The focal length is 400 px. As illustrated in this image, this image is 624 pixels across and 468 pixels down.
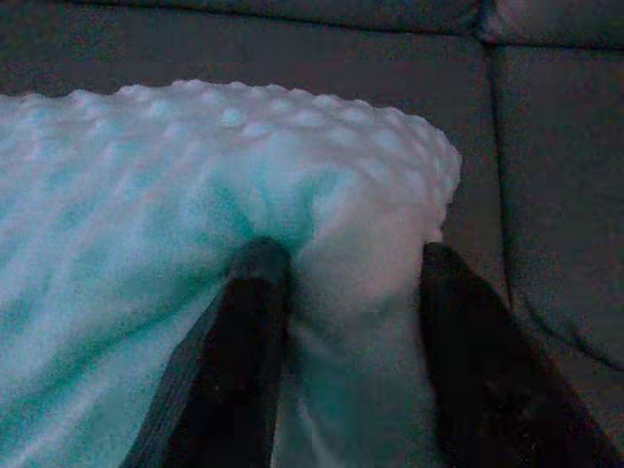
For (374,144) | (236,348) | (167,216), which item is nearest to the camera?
(236,348)

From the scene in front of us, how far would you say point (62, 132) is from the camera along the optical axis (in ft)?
0.415

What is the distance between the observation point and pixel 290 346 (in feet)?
0.280

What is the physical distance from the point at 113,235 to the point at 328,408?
6.2 centimetres

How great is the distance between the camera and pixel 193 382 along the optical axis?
5.9 centimetres

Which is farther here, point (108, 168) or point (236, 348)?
point (108, 168)

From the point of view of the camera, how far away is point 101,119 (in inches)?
5.25

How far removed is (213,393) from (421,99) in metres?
0.367

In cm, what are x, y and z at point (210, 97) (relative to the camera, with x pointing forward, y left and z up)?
(15.3, 4.0, 5.2)

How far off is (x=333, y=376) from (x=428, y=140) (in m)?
0.106

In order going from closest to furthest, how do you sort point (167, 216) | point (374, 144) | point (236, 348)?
point (236, 348) → point (167, 216) → point (374, 144)

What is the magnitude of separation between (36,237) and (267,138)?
61 millimetres

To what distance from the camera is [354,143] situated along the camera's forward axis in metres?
0.118

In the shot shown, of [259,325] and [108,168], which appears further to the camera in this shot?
[108,168]

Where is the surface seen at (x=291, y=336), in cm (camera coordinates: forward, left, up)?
(8.5, 0.5, -2.3)

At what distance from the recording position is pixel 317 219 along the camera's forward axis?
87mm

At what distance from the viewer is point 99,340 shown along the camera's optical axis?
84 millimetres

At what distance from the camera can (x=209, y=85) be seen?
16.6 cm

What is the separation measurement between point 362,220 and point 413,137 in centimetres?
7.8

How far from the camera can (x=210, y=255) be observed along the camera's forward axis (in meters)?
0.094

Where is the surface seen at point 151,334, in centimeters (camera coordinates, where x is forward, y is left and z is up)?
(8.8, 3.6, -2.4)

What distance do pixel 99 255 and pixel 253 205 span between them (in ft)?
0.120
